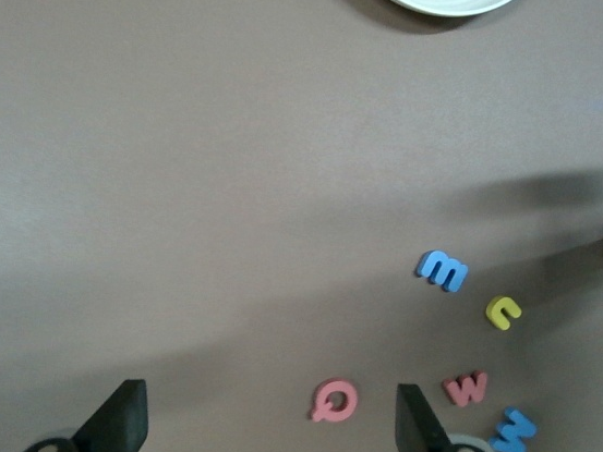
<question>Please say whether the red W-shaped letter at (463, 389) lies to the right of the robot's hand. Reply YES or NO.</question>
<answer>YES</answer>
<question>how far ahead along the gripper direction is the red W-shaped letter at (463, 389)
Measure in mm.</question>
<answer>178 millimeters</answer>
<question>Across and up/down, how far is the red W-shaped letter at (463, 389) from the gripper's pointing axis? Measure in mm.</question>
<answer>right: 146 millimeters / down: 74 millimeters</answer>
